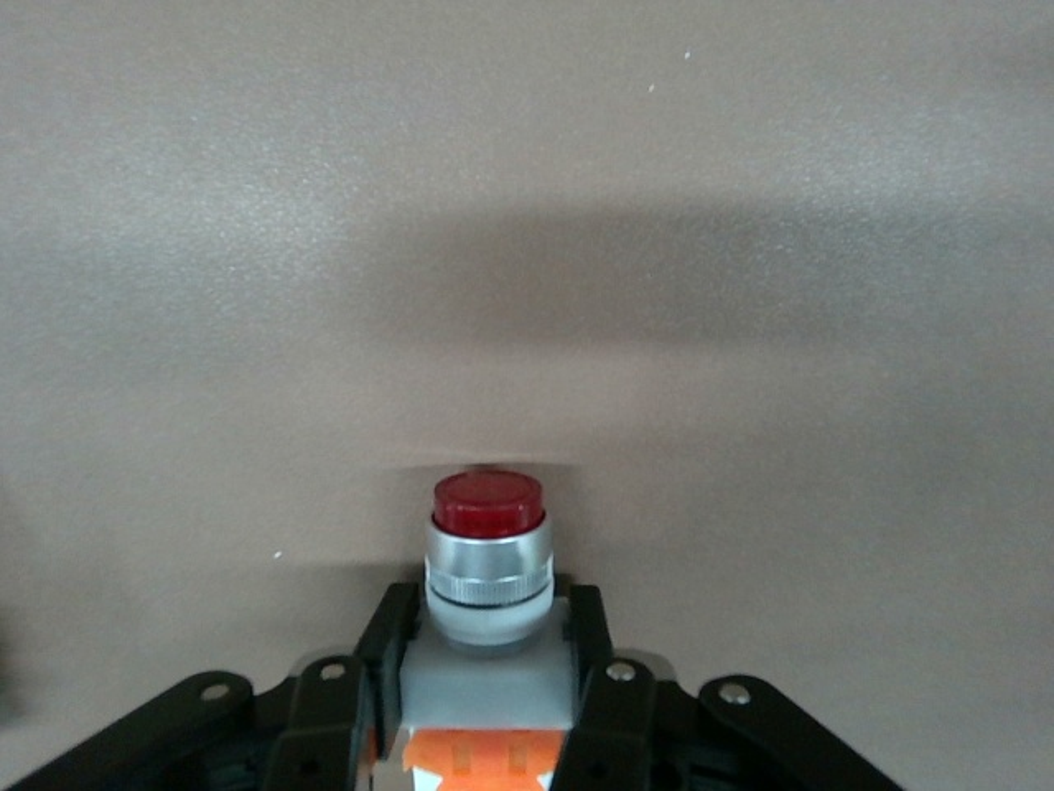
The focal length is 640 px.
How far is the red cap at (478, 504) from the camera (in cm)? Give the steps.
Physical span ≈ 2.2 cm
Edge pixels: (435, 504), (542, 504)
Span in the image = 542 - 435 = 107 px
Depth = focal length × physical span / span in the image = 640 × 2.2 / 107 = 13.2 cm
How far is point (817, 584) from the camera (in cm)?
16.6
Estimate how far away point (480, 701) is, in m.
0.127
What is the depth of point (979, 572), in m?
0.167
